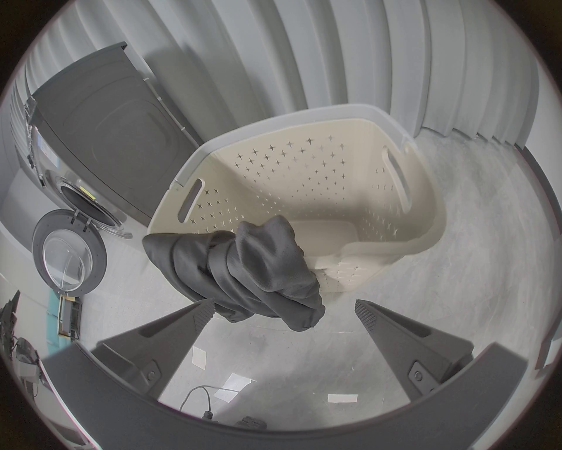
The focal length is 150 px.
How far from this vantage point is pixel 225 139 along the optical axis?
0.295 metres

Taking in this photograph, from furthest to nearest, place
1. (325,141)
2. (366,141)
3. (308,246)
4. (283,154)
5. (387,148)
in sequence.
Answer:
1. (308,246)
2. (283,154)
3. (325,141)
4. (366,141)
5. (387,148)

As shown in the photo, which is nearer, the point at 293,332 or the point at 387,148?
the point at 387,148

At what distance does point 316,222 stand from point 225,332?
1.554 feet

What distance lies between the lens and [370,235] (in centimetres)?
30.8

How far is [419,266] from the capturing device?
331 millimetres

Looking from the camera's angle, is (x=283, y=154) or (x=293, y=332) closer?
(x=283, y=154)

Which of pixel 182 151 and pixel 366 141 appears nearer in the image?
pixel 366 141

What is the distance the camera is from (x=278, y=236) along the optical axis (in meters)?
0.130

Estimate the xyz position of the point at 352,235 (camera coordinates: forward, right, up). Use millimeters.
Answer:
(444, 221, -34)

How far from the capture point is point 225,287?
0.158 m

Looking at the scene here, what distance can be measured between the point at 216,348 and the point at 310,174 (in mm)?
600

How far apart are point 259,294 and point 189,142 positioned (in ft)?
2.133

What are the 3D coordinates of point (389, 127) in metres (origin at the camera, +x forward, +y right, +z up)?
(0.155, 0.146, 0.129)

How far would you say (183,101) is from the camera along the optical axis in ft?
1.604

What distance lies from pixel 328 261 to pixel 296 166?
0.266 meters

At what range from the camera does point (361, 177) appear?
0.294m

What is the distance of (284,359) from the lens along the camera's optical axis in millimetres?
330

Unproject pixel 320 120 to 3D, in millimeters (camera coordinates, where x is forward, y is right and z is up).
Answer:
(236, 71, 185)

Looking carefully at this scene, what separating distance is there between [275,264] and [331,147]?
0.853ft

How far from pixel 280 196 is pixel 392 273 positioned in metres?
0.387

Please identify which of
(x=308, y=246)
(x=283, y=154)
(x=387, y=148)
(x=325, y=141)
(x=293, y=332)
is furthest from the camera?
(x=308, y=246)

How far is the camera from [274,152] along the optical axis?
12.22 inches
